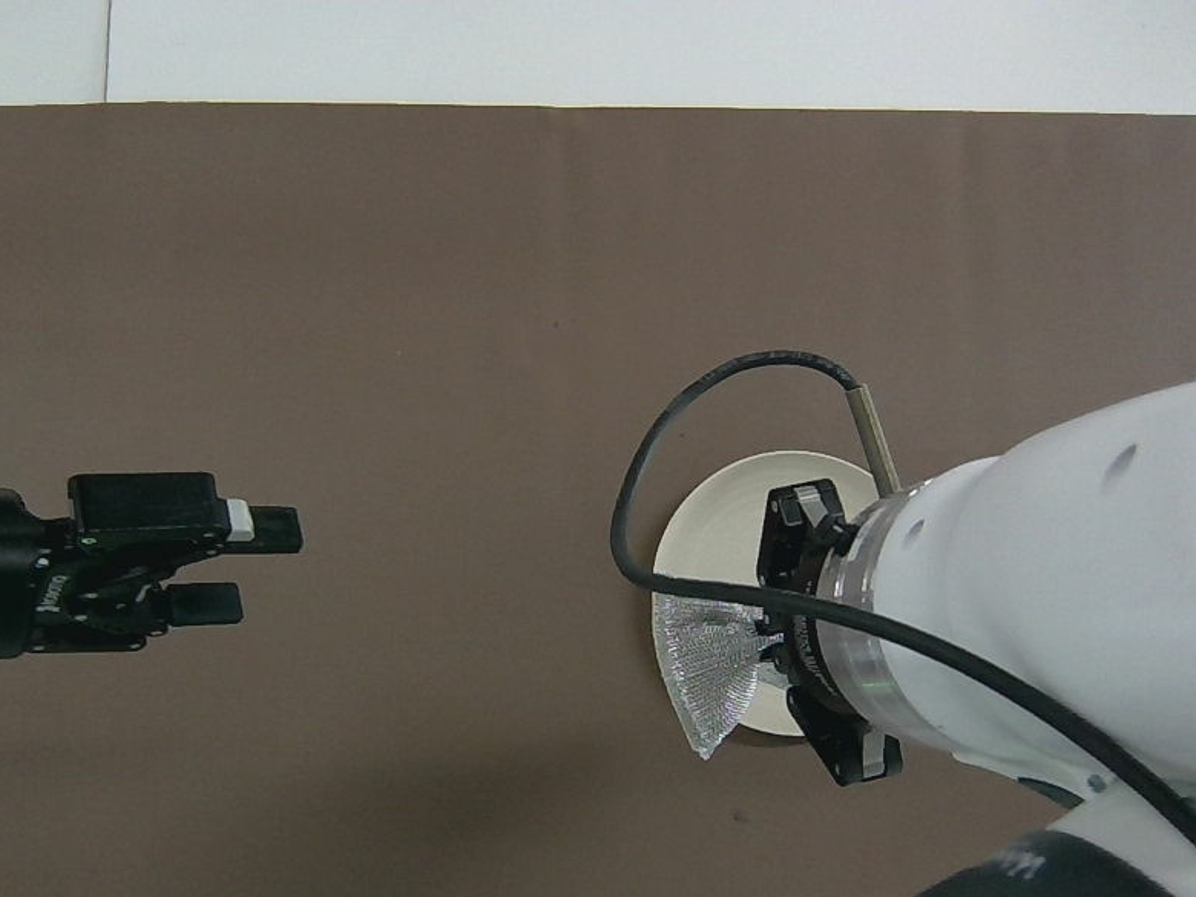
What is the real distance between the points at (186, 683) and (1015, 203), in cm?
79.7
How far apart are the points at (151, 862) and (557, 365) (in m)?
0.517
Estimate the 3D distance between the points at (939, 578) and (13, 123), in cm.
91.9
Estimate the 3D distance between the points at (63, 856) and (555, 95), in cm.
74.2
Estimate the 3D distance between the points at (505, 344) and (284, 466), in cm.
21.0
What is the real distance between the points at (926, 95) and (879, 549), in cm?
75.7
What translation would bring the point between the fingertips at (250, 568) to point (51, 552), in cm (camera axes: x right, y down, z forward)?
-5.8, -0.8, -9.3
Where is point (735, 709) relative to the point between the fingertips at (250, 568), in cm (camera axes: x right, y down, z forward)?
24.0, 6.6, -3.6
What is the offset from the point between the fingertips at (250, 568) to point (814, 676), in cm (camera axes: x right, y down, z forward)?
24.7, 3.7, -15.5
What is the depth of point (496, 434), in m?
0.873
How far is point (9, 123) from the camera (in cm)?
89.6
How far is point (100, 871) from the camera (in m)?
0.822
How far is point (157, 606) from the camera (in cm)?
54.3
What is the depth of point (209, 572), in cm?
85.3
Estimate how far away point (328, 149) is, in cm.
89.0
